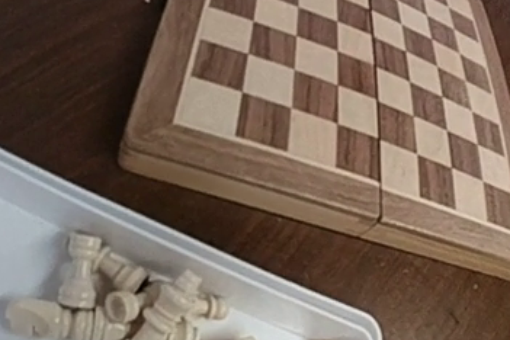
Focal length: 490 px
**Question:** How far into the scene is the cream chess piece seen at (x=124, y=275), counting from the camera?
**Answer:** 21.7 cm

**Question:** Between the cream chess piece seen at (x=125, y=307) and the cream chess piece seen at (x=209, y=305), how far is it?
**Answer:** 4.1 cm

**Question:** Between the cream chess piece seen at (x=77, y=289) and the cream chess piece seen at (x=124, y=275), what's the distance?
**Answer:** 2.3 cm

